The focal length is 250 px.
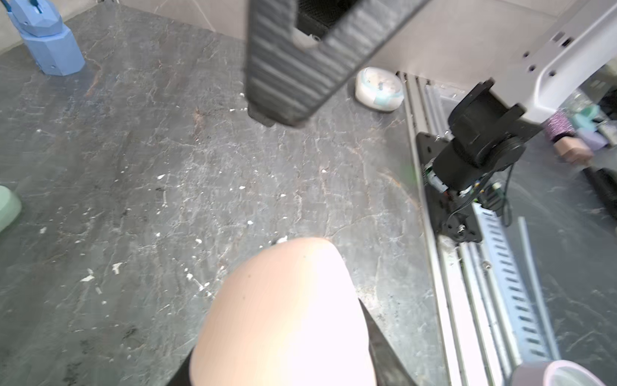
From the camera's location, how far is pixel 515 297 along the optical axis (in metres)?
0.344

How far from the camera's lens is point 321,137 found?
0.425m

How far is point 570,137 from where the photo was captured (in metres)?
0.552

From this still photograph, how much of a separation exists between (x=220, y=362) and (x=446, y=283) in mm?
342

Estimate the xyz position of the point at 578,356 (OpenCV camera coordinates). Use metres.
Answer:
(0.307, 0.173, 0.320)

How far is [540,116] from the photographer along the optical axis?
288mm

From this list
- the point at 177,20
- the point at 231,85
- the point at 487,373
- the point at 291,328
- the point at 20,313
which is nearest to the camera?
the point at 291,328

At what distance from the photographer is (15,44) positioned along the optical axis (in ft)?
1.283

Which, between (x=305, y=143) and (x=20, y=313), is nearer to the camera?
(x=20, y=313)

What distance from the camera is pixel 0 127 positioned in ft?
0.966

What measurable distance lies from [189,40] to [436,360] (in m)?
0.642

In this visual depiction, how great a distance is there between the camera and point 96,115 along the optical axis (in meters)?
0.340

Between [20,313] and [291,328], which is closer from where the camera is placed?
[291,328]

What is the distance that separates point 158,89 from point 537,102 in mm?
520

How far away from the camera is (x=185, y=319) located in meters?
0.241

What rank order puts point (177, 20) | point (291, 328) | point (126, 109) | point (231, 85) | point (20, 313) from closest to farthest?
point (291, 328)
point (20, 313)
point (126, 109)
point (231, 85)
point (177, 20)

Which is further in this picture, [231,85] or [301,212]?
[231,85]

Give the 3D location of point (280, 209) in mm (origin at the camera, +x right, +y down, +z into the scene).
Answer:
(-38, 20, 330)

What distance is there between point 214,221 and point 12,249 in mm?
193

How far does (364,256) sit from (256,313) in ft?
0.904

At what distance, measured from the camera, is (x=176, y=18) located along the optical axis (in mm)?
580

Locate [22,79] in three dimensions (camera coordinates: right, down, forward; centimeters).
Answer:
(-44.0, -16.2, 34.3)

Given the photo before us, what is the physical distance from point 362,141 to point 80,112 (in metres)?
0.442
